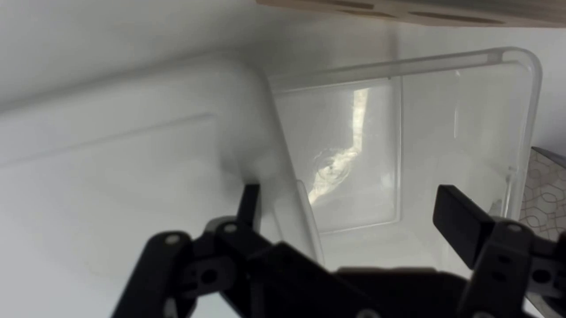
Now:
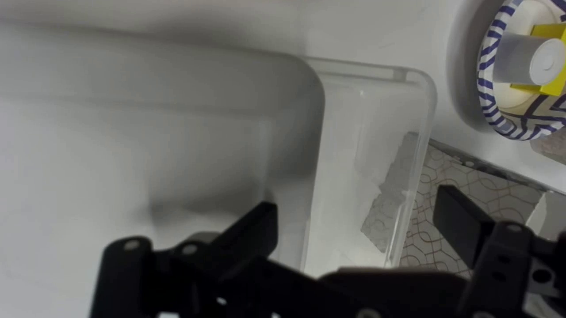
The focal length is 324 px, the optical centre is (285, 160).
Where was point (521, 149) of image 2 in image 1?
out of view
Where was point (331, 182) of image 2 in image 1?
hidden
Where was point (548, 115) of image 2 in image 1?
out of view
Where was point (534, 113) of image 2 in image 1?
out of view
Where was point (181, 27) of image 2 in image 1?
[322, 63]
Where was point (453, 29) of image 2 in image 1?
out of view
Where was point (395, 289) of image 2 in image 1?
on the gripper
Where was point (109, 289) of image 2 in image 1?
on the gripper
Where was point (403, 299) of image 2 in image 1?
on the gripper
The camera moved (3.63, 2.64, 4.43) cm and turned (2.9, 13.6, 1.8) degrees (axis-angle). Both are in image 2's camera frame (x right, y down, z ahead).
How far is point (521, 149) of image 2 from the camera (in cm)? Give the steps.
Same point in image 1: out of view, so can't triangulate
Depth: about 35.7 cm
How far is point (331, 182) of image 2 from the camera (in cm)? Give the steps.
Same point in image 1: hidden, so can't triangulate
Depth: about 30.0 cm
